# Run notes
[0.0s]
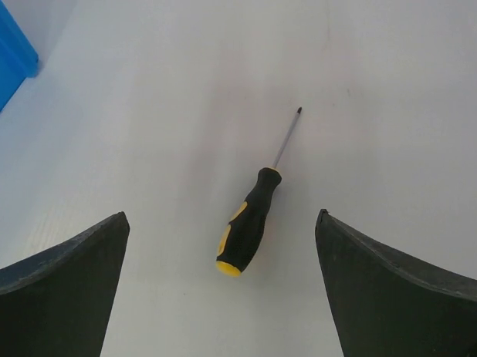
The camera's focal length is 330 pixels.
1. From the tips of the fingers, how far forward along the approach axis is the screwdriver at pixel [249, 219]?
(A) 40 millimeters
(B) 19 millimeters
(A)
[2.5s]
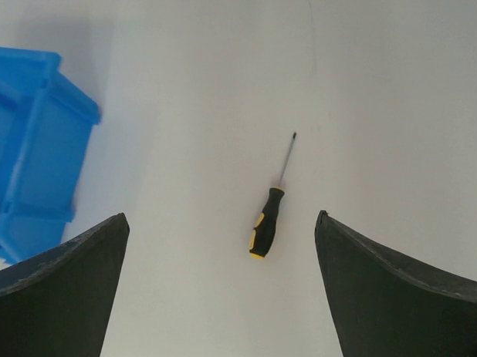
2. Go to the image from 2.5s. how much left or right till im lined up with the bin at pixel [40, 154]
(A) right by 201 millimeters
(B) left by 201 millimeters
(B)
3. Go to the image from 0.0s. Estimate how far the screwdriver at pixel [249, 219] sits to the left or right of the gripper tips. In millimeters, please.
right by 19 millimeters
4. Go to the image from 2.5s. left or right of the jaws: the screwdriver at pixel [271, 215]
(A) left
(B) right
(B)
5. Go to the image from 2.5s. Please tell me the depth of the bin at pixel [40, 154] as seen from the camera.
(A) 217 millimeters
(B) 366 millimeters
(B)
